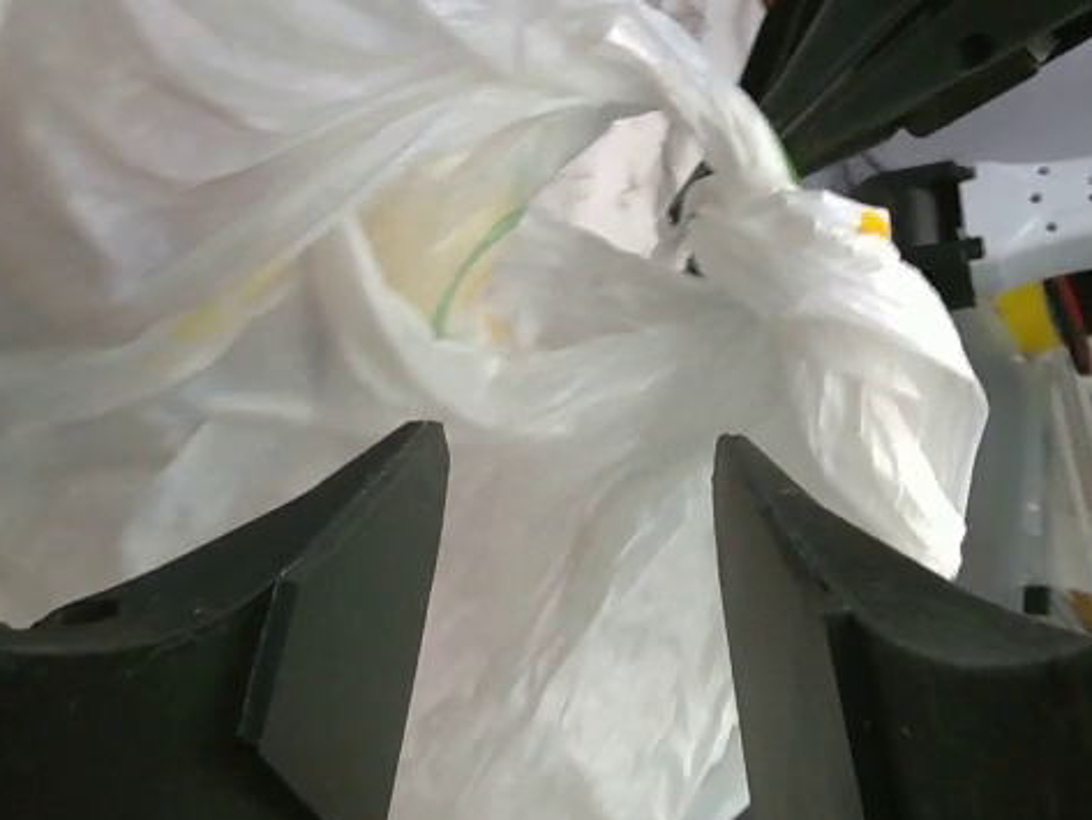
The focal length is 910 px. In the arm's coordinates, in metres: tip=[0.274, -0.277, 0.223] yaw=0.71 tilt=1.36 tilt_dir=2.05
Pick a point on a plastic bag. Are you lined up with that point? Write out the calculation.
Plastic bag: pixel (282, 118)
Spot straight below the gripper: (112, 574)
Error right in the image ~ -0.035 m (measured parallel to the ground, though from here the point appears right of the landing spot)
Error up in the image ~ 0.074 m
Image right, in the arm's axes = (cos(yaw), sin(yaw)) = (cos(0.71), sin(0.71)) = (0.758, 0.652)
Image up, in the arm's axes = (-sin(yaw), cos(yaw)) = (-0.652, 0.758)
Move = error right * image right + error up * image up = -0.035 * (0.758, 0.652) + 0.074 * (-0.652, 0.758) = (-0.075, 0.033) m
Goal = tip + move = (0.274, -0.277) + (-0.075, 0.033) = (0.199, -0.244) m
Distance to move = sqrt((-0.075)**2 + 0.033**2) = 0.082 m
Lined up (within 0.02 m)? 0.082 >= 0.02, so no
